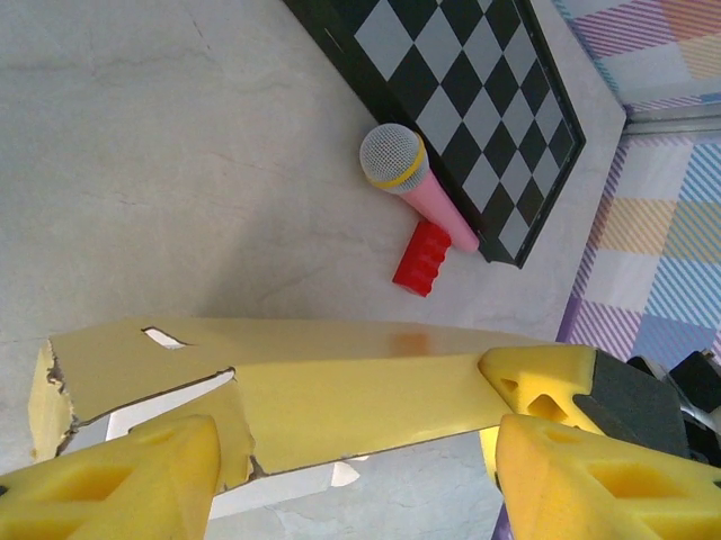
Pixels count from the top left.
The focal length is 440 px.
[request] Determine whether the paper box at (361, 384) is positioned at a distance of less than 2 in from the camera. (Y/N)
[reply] N.
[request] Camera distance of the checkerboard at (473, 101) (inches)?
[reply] 14.9
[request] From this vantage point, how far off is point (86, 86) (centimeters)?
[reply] 24.0
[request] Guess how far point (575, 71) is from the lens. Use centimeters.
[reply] 54.7
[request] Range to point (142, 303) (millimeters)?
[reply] 279
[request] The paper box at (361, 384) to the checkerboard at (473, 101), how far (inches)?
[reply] 12.8
